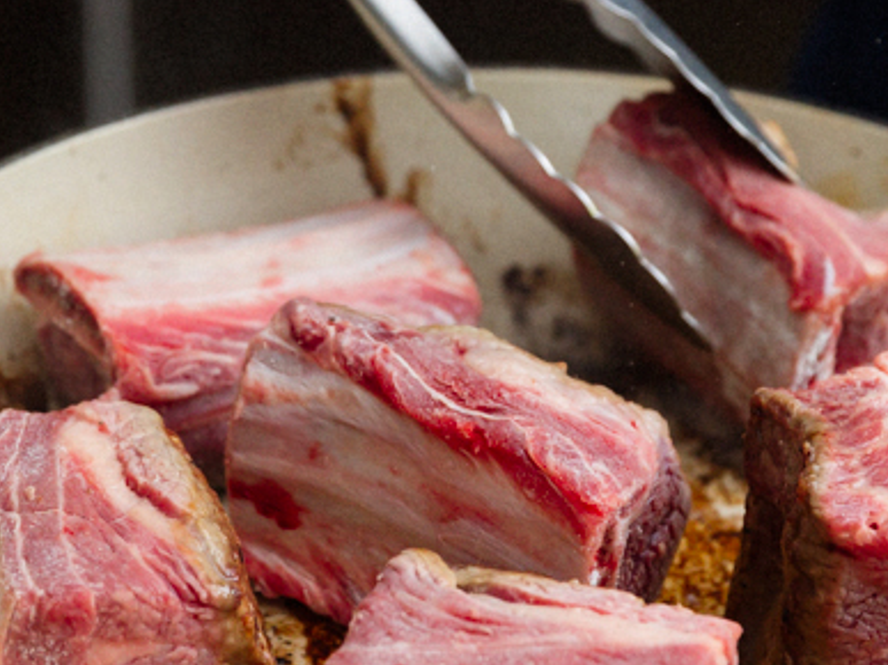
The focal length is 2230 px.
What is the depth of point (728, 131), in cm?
55.2
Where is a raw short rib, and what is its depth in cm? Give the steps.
Position in the image: (223, 303)
Endpoints: (40, 345), (453, 253)
Span in pixels = √((453 − 40)² + (345 − 253)²) = 423 px
Physical span ≈ 10.2 cm
Distance = focal length × physical span ÷ span in pixels = 2230 × 10.2 ÷ 423 = 53.8 cm
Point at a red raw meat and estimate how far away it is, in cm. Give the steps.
Position in the image: (439, 462)
Endpoints: (232, 429), (687, 498)
Span in pixels = √((687 − 232)² + (498 − 429)²) = 460 px
Physical span ≈ 9.7 cm
Distance = focal length × physical span ÷ span in pixels = 2230 × 9.7 ÷ 460 = 47.0 cm
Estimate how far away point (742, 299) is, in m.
0.542
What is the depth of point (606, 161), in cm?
57.1
